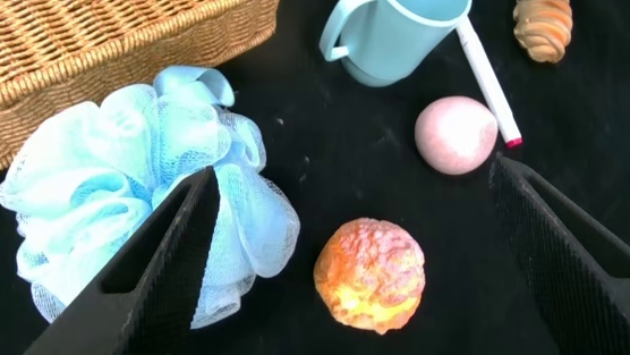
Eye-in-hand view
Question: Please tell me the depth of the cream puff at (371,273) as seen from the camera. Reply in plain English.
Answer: Around 22.3 centimetres.

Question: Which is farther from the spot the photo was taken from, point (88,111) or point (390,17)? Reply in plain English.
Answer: Point (390,17) is more distant.

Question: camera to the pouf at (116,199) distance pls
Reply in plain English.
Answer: Its depth is about 14.9 centimetres.

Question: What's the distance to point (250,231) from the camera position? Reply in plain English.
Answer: Approximately 17.3 centimetres.

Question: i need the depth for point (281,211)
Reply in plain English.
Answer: Roughly 18.3 centimetres from the viewpoint.

